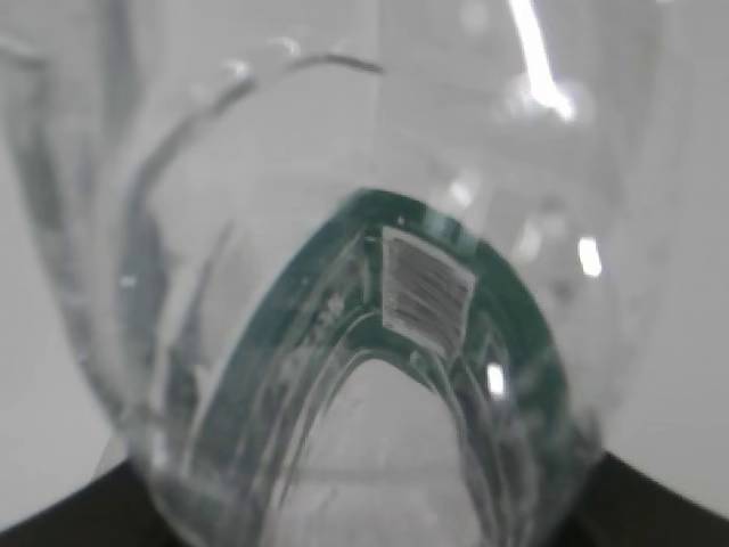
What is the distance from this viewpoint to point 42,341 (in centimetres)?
29.0

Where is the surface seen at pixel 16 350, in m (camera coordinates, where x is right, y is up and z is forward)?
(-0.172, -0.048, 0.277)

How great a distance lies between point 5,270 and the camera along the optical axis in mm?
262

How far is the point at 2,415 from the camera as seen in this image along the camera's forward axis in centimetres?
27.9

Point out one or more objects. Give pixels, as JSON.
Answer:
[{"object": "clear bottle", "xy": [343, 194]}]

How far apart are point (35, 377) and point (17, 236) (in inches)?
3.05

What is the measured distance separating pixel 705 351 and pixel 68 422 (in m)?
0.349

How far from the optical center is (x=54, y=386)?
0.993 feet

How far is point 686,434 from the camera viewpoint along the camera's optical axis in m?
0.292

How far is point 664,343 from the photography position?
0.300 metres

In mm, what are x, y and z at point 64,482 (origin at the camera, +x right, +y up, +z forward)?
(-175, -133, 326)

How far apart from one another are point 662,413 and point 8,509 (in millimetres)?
347

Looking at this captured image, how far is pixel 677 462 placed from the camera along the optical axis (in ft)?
0.955

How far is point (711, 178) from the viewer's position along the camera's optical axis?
303mm

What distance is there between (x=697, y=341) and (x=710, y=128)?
4.55 inches
